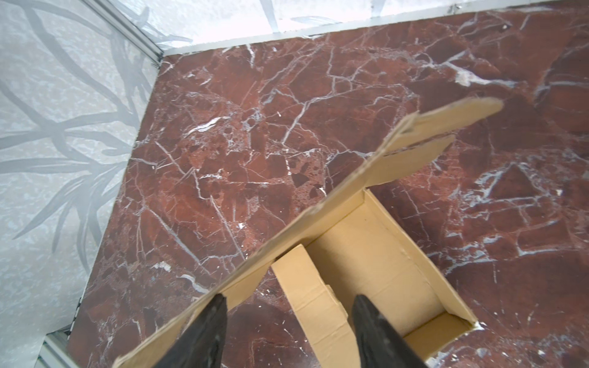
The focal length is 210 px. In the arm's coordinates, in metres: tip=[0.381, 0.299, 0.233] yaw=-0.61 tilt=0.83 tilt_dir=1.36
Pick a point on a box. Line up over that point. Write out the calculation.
Box: at (342, 252)
Going straight down, the gripper lands at: (347, 267)
Error right in the image ≈ -0.005 m
Error up in the image ≈ 0.020 m
Image right, in the arm's axes = (cos(yaw), sin(yaw)) = (cos(-0.61), sin(-0.61)) = (0.820, -0.573)
Image up, in the arm's axes = (-sin(yaw), cos(yaw)) = (0.573, 0.820)
Move = error right × image right + error up × image up = -0.005 × (0.820, -0.573) + 0.020 × (0.573, 0.820) = (0.007, 0.019) m
Goal = tip + move = (0.381, 0.299) + (0.007, 0.019) = (0.388, 0.318) m
Length of the move = √(0.007² + 0.019²) = 0.02025 m
Already lined up (within 0.02 m)? 0.02025 ≥ 0.02, so no
